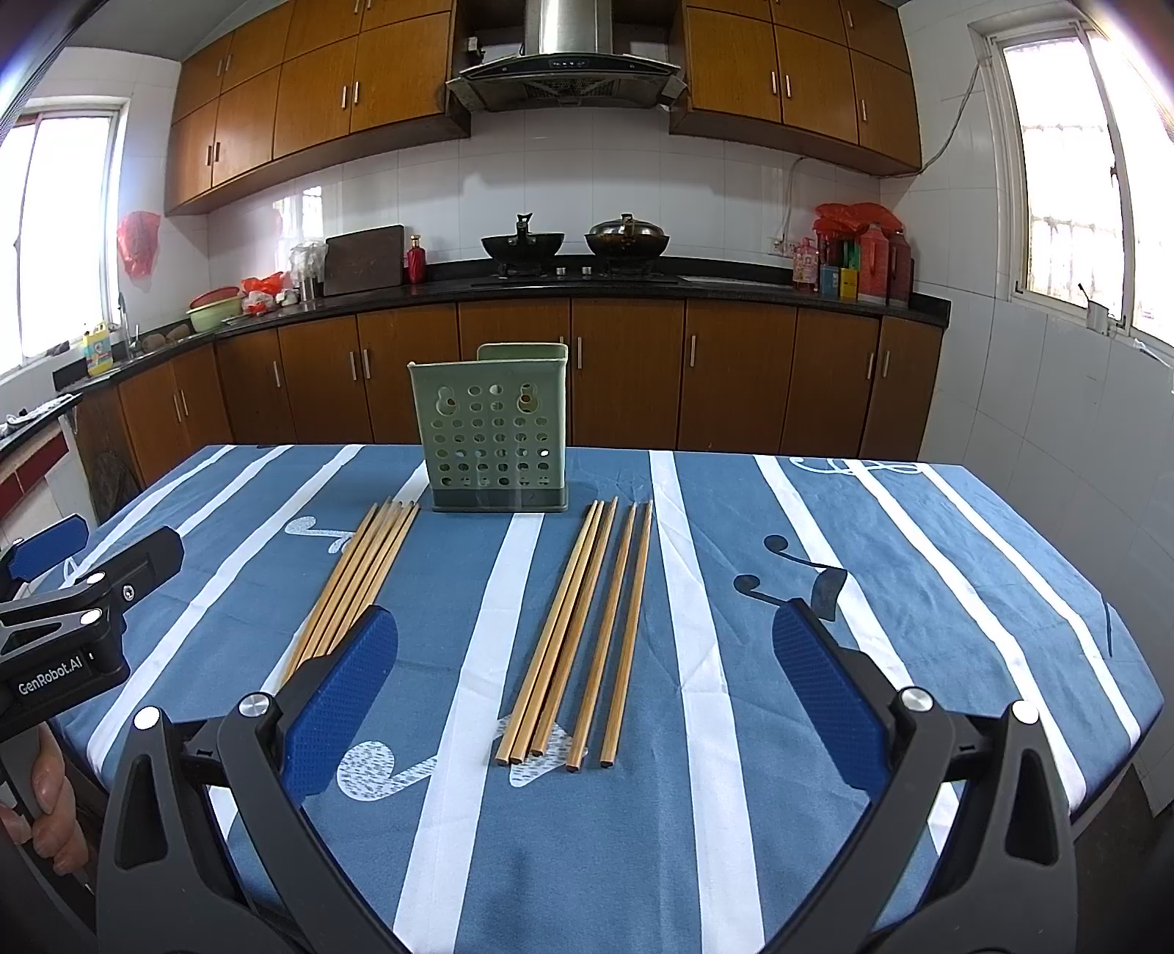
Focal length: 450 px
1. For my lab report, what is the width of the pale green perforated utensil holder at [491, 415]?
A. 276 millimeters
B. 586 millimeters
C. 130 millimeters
C
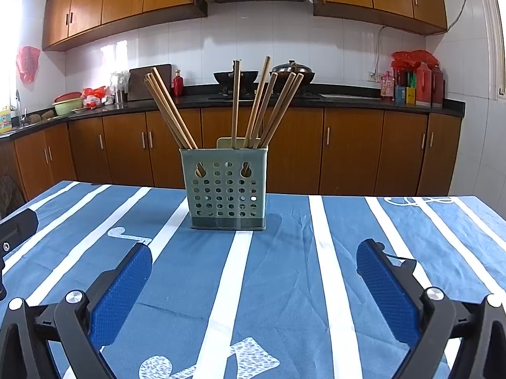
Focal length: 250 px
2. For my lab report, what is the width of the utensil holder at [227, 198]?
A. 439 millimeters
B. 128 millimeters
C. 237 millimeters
B
